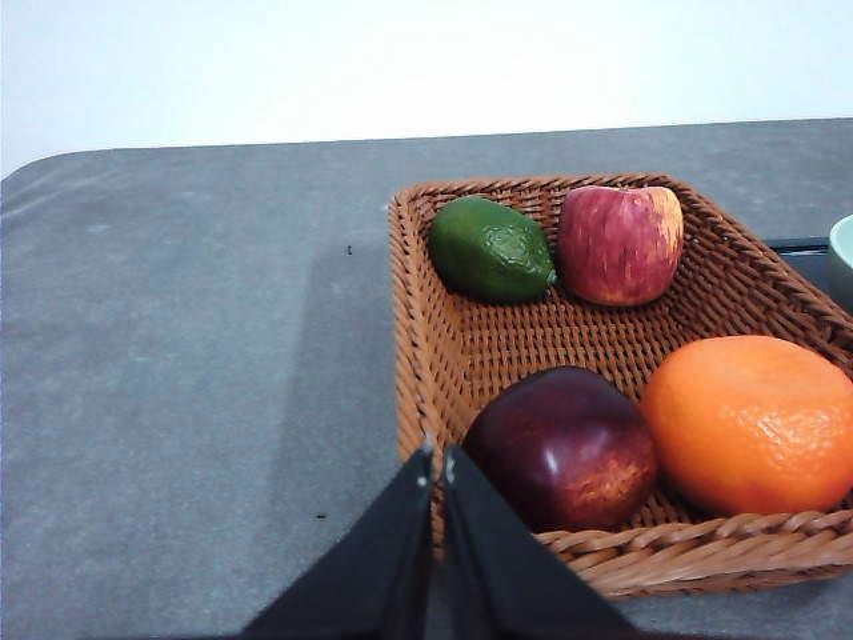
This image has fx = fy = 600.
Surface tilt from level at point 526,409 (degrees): 19°
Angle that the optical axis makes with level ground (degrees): 33°
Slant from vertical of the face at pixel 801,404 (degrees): 77°
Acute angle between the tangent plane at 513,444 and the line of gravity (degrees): 47°
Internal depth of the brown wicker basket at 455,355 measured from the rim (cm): 5.7 cm
